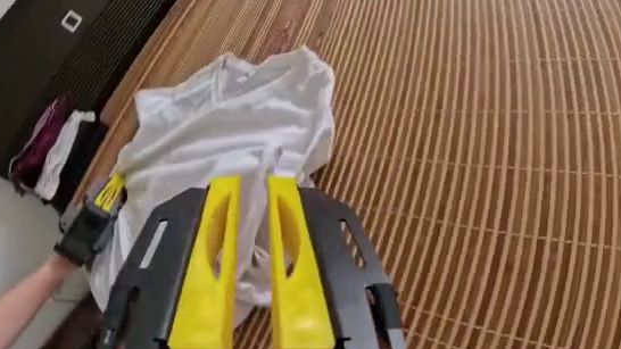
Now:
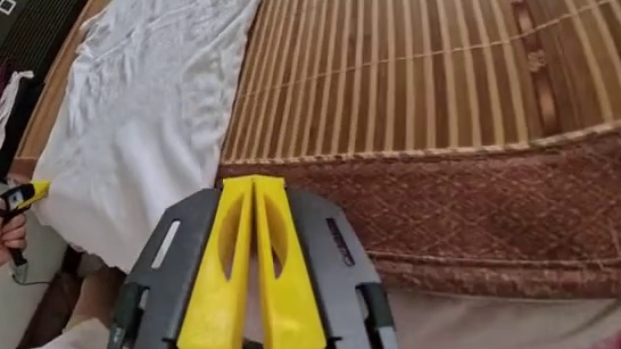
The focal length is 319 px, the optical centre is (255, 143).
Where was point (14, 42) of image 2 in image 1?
[76, 63]
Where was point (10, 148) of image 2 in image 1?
[66, 194]
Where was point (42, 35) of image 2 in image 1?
[107, 59]
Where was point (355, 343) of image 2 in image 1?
on the gripper
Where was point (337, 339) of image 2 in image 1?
on the gripper
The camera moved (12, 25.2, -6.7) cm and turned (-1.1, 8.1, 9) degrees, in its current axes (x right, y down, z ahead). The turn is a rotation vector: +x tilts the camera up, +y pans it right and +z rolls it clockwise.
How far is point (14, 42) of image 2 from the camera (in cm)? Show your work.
Same point in image 1: (76, 63)
Lens distortion: too large to triangulate
Estimated depth ≈ 131.1 cm
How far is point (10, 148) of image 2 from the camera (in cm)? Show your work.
Same point in image 1: (66, 194)
Lens distortion: too large to triangulate
Estimated depth ≈ 91.9 cm
